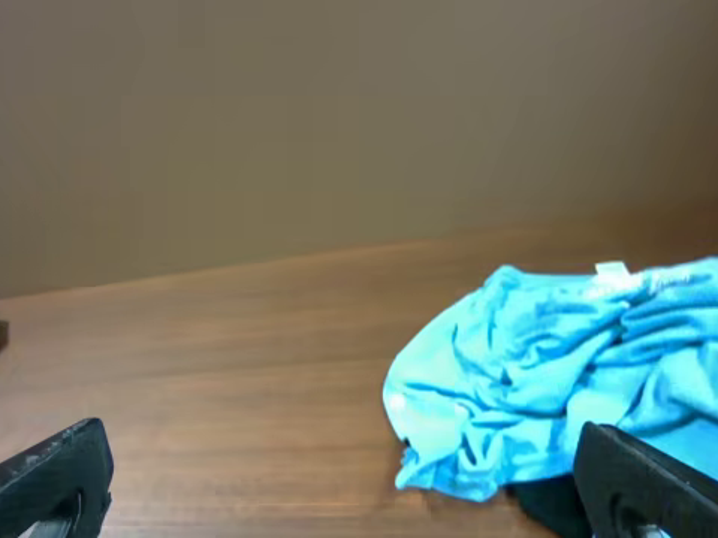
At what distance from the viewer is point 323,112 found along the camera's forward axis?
0.557m

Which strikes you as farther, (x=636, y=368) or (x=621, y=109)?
(x=621, y=109)

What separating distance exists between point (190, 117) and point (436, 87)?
0.289 m

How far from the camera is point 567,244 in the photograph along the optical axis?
1.759ft

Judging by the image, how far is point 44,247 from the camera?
68.9 centimetres

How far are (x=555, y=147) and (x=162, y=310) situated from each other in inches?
19.99

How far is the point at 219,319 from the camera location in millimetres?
550

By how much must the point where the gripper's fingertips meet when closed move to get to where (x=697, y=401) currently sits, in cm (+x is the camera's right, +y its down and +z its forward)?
(16.1, 2.8, 13.3)

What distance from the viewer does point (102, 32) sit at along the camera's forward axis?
1.752 ft

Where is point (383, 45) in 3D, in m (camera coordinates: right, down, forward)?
(0.026, -0.239, 0.515)

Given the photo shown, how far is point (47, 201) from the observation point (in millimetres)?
650

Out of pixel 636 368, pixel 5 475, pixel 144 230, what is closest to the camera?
pixel 5 475

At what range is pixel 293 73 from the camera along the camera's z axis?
1.768ft

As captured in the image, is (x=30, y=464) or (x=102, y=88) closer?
(x=30, y=464)

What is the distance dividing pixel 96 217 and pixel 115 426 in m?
0.348

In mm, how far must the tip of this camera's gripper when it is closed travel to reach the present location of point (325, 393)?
317

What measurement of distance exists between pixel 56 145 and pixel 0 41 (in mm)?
125

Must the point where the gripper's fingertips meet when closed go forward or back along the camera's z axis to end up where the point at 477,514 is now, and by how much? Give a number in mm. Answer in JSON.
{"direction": "forward", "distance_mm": 188}

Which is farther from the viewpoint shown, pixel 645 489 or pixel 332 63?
pixel 332 63

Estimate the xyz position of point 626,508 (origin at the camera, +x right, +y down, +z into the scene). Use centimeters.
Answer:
(4.5, 4.0, 8.1)

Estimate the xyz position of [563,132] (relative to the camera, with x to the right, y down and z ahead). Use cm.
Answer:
(22.9, -15.4, 54.4)

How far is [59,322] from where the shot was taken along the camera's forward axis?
2.069ft

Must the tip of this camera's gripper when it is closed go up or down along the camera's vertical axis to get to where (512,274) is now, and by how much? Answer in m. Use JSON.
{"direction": "up", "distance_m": 0.029}

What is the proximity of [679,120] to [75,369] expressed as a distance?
70.9 cm

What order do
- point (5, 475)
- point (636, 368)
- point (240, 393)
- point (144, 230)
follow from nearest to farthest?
point (5, 475) < point (636, 368) < point (240, 393) < point (144, 230)

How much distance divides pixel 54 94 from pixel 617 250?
66.7 cm

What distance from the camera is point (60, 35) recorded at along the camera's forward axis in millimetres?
540
